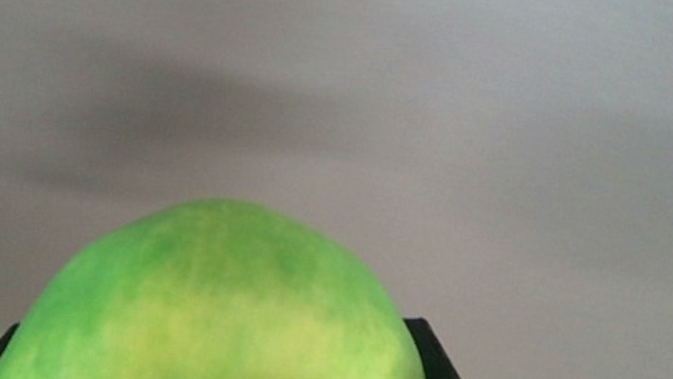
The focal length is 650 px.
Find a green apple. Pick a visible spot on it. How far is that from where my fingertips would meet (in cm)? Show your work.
Where the fingertips would meet: pixel (220, 334), depth ~ 16.4 cm
Green apple: pixel (213, 351), depth ~ 10.0 cm
Ahead = object depth - fingertip depth = 10.0 - 16.4 = -6.4 cm
Right of the fingertips ~ 0.3 cm
Down from the fingertips ~ -2.0 cm
Straight-line distance = sqrt(ahead**2 + right**2 + down**2) = sqrt((-6.4)**2 + 0.3**2 + (-2.0)**2) = 6.7 cm
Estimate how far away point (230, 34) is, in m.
0.309
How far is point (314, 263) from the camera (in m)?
0.118
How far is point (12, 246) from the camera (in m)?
0.356
